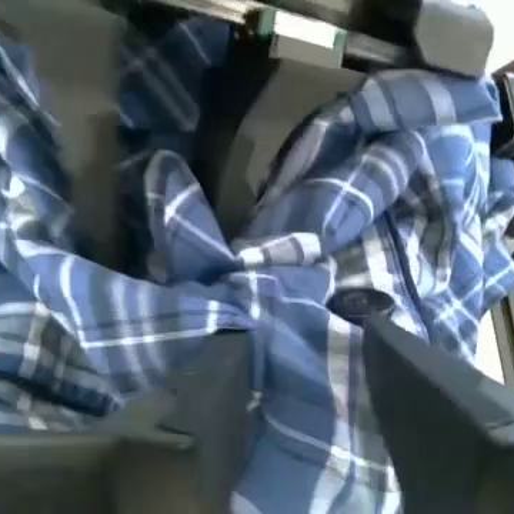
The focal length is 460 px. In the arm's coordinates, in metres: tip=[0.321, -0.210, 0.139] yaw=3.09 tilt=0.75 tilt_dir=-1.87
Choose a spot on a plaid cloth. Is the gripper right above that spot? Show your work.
Plaid cloth: at (230, 271)
Where the gripper would land: (303, 342)
Offset right in the picture ≈ -0.018 m
Offset up in the picture ≈ 0.016 m
Picture right, in the arm's axes = (cos(yaw), sin(yaw)) = (cos(3.09), sin(3.09)) = (-0.999, 0.052)
Picture up, in the arm's axes = (-sin(yaw), cos(yaw)) = (-0.052, -0.999)
Move = offset right × picture right + offset up × picture up = -0.018 × (-0.999, 0.052) + 0.016 × (-0.052, -0.999) = (0.017, -0.017) m
Goal = tip + move = (0.321, -0.210) + (0.017, -0.017) = (0.338, -0.227) m
Distance to move = √(0.017² + (-0.017)²) = 0.024 m
Lined up (within 0.02 m)? 0.024 ≥ 0.02, so no
